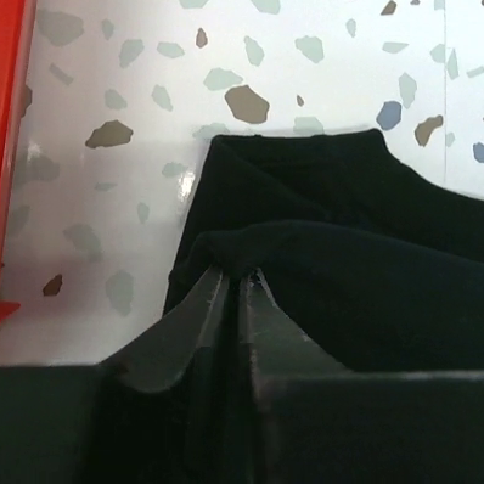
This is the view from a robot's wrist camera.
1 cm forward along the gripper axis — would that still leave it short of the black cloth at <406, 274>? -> Yes.
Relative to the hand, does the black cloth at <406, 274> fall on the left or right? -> right
